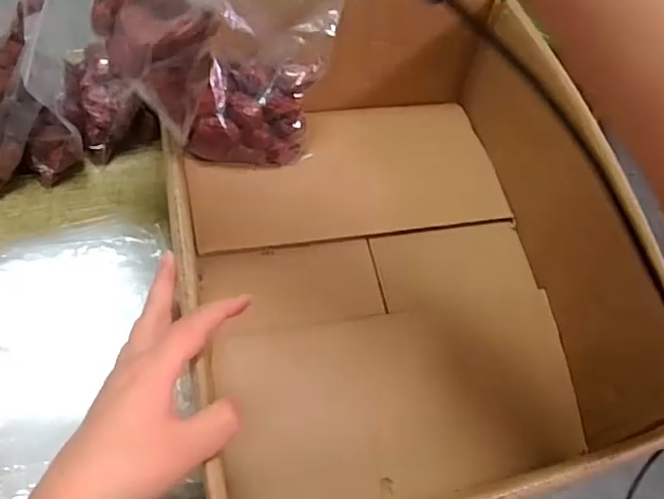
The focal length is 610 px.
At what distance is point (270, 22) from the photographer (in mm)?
505

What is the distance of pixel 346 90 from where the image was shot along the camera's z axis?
1.987 ft

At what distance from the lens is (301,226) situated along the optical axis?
0.550 metres

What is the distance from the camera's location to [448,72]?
627 millimetres

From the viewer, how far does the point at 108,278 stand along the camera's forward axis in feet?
1.561

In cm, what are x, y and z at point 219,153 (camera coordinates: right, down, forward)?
(-10.1, -8.8, 55.1)

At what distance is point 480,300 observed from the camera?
0.542m

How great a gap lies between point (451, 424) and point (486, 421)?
0.104 feet

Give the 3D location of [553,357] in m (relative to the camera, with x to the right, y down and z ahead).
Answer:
(0.204, 0.092, 0.521)

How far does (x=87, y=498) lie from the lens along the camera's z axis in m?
0.251

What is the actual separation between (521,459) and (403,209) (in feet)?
0.823

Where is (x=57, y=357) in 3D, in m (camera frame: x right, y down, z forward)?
(-0.211, 0.085, 0.435)

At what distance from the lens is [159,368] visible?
0.957 feet

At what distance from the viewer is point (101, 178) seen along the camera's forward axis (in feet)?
1.820
